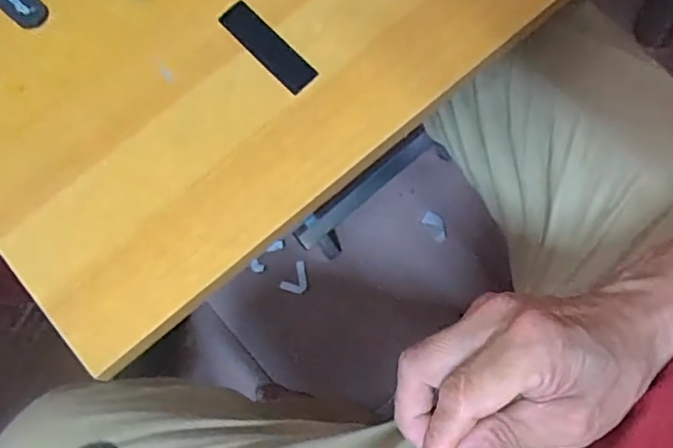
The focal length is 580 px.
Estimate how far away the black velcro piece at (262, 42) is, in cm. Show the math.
Edge pixels: (227, 9), (307, 86)
Physical span ≈ 6.4 cm
Span in pixels = √((307 - 227)² + (86 - 9)²) = 111 px
Depth = focal length · physical span / span in pixels = 580 · 6.4 / 111 = 33.4 cm
